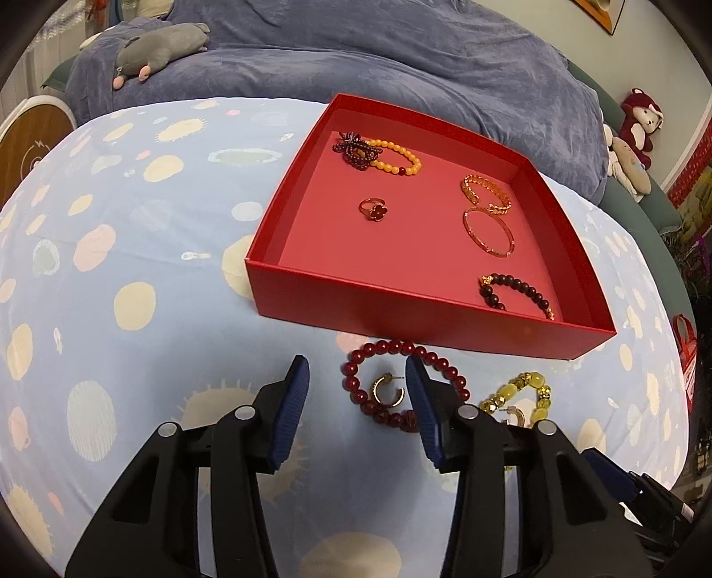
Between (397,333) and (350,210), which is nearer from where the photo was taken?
(397,333)

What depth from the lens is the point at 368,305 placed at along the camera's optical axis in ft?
0.397

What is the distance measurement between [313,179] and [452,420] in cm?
20.5

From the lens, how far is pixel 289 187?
0.494 feet

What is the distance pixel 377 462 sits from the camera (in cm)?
11.5

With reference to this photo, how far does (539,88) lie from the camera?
760 mm

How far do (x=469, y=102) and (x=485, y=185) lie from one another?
2.193 ft

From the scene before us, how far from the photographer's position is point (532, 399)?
0.147 m

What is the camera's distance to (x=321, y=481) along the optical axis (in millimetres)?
105

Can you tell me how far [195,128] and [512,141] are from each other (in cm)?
87.1

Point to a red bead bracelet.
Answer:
[384,346]

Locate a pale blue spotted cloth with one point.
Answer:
[134, 267]

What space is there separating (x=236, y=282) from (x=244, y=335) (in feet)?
0.114

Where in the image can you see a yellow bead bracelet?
(530,387)

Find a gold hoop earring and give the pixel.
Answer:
[390, 391]

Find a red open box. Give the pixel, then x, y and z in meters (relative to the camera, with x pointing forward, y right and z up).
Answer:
(401, 311), at (0.123, 0.020, -0.010)

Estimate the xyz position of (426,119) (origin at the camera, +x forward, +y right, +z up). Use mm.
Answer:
(250, 76, 184)

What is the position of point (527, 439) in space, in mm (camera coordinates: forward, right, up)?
(64, 53, -47)

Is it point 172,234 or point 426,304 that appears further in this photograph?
point 172,234

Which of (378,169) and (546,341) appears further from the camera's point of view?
(378,169)

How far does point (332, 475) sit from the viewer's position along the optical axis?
0.108 m

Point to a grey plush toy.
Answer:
[165,45]

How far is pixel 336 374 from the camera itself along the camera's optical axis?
0.137 meters
